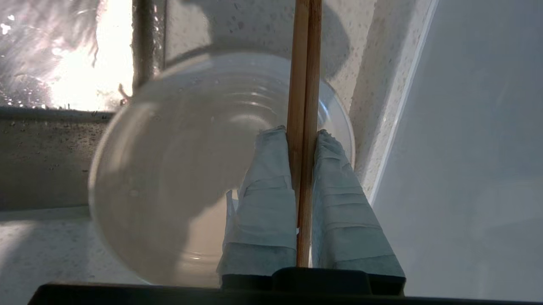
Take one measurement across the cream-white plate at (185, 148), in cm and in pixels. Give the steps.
Physical span ≈ 16.9 cm
Edges: (134, 272), (225, 54)
Span in pixels = √((225 - 134)² + (272 - 54)²) = 236 px
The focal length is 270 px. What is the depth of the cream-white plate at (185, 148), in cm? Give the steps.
Depth = focal length · physical span / span in pixels = 270 · 16.9 / 236 = 19.3 cm
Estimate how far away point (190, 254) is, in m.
0.24
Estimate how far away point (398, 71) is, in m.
0.23
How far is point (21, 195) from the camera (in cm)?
18.9
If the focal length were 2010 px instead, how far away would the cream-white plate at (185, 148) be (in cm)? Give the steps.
Depth = focal length · physical span / span in pixels = 2010 · 16.9 / 236 = 143.9 cm
